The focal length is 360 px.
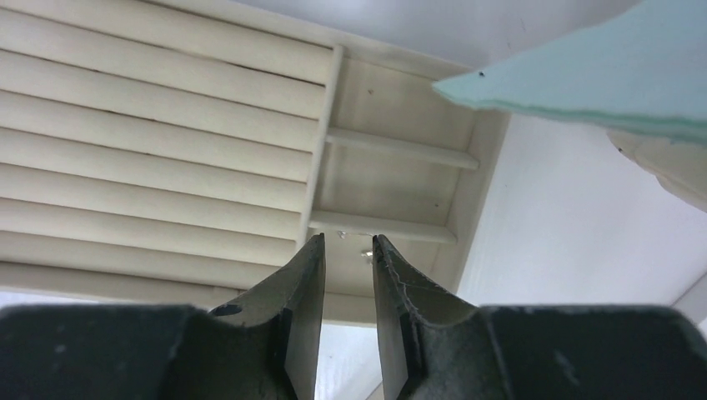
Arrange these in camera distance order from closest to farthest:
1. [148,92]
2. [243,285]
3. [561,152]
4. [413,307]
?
[413,307], [148,92], [243,285], [561,152]

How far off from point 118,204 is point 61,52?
6.7 centimetres

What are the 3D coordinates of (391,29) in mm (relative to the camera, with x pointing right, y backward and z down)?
(19, -173, -83)

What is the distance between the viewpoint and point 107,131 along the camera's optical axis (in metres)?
0.156

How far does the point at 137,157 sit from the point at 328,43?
101mm

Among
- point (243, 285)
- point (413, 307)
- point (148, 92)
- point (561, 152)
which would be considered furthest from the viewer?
point (561, 152)

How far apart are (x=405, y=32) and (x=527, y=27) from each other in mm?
65

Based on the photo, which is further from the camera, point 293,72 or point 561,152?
point 561,152

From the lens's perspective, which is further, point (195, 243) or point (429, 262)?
point (429, 262)

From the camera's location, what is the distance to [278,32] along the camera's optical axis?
16.4 centimetres

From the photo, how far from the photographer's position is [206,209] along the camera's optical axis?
17.3 centimetres

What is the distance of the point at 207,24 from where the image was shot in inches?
6.18

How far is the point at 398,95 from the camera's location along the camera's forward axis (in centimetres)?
18.1

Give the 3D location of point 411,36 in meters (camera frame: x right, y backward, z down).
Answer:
(0.029, -0.175, -0.081)

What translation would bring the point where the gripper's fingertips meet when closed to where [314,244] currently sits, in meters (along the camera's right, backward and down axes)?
(-0.012, 0.019, -0.001)

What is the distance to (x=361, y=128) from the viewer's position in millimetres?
183

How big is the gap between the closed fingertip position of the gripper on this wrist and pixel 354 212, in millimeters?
43

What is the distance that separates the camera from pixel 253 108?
168 millimetres

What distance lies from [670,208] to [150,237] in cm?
30.7

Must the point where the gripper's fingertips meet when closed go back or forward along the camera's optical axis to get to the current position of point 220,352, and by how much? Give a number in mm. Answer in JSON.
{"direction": "back", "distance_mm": 107}

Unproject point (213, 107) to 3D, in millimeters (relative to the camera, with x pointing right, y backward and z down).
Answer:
(-63, -164, -43)

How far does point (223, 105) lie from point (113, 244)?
0.083 metres

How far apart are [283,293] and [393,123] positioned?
4.83 inches

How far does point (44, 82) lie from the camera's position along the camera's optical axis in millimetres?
151

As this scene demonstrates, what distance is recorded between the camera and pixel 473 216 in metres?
0.186

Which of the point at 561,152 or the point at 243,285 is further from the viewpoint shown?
the point at 561,152

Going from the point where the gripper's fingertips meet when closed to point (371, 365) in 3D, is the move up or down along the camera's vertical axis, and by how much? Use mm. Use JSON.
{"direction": "down", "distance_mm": 86}
